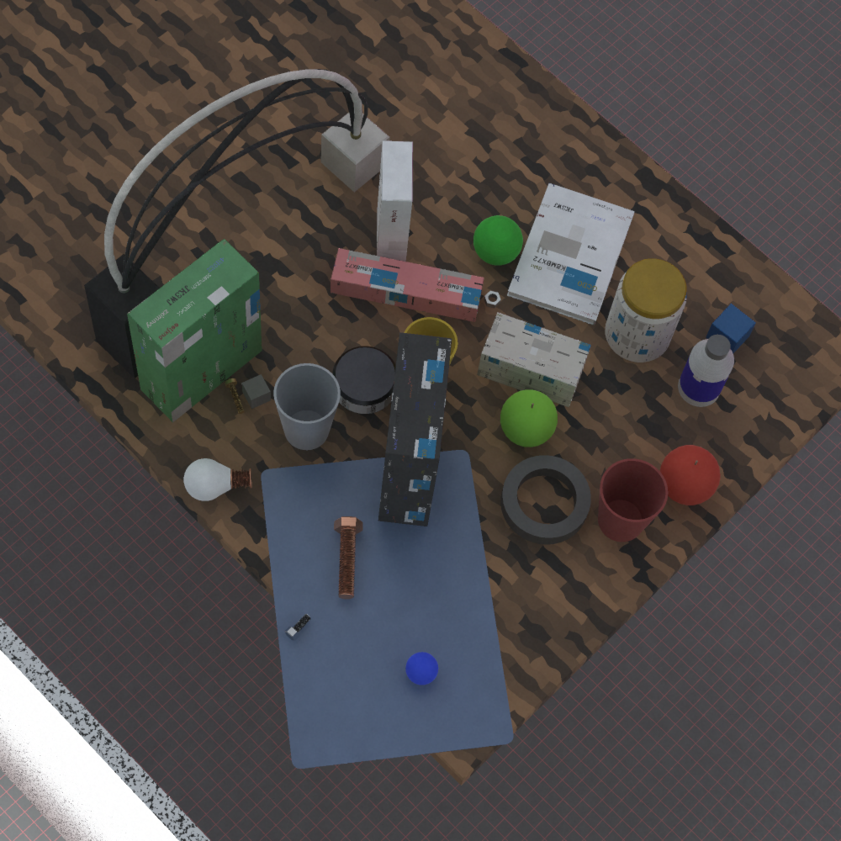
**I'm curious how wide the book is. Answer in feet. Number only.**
0.4

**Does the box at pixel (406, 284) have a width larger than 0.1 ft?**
yes

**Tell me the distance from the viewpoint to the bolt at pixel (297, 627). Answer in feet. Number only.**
7.5

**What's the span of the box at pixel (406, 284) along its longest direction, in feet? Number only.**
0.6

